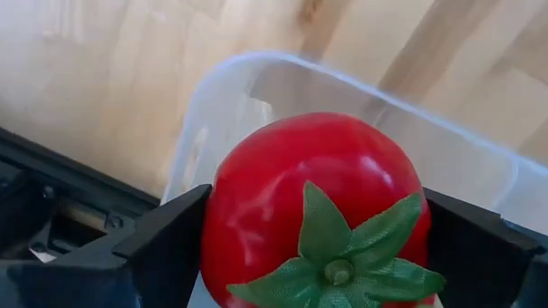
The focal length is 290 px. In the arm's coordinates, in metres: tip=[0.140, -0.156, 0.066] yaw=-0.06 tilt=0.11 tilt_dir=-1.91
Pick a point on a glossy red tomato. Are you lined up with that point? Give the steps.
Glossy red tomato: at (315, 212)
Spot straight below the gripper: (297, 124)
Gap right in the picture ≈ 0.000 m
Gap up in the picture ≈ 0.022 m (as if seen from straight overhead; perspective puts the point's pixel below the landing spot)
Picture right, in the arm's axes = (cos(yaw), sin(yaw)) = (cos(-0.06), sin(-0.06)) = (0.998, -0.060)
Picture up, in the arm's axes = (-sin(yaw), cos(yaw)) = (0.060, 0.998)
Move = gap right × picture right + gap up × picture up = 0.000 × (0.998, -0.060) + 0.022 × (0.060, 0.998) = (0.001, 0.022) m
Goal = tip + move = (0.140, -0.156) + (0.001, 0.022) = (0.141, -0.134) m
Length of the move = √(0.001² + 0.022²) = 0.022 m
Lined up (within 0.02 m)? 0.022 ≥ 0.02, so no
